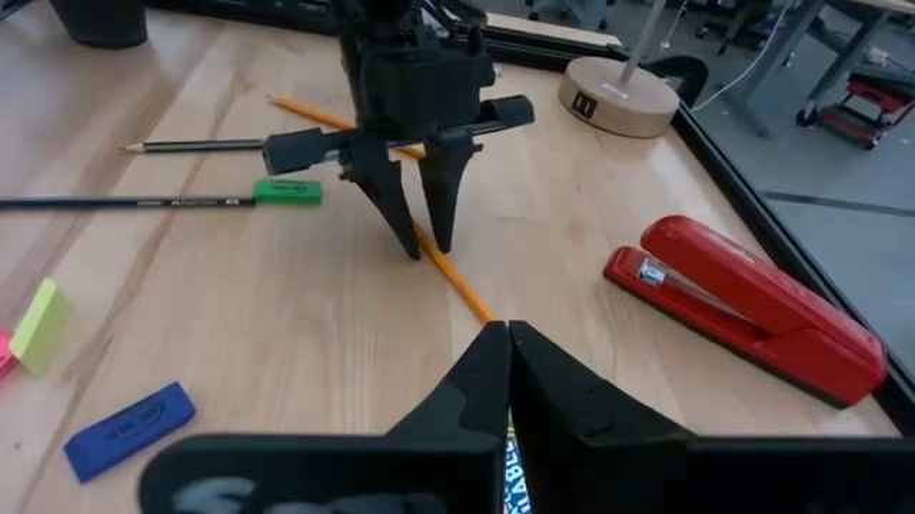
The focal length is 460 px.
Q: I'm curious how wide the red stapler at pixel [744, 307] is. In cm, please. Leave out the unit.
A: 6.3
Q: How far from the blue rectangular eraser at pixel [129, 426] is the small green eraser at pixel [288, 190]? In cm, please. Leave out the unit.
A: 18.8
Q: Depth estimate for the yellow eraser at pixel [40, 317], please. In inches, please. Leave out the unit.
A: 9.2
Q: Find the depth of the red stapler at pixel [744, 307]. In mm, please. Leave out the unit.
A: 307
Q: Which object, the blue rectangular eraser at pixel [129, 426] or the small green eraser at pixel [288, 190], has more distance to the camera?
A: small green eraser
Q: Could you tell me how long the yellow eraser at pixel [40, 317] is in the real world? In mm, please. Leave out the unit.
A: 43
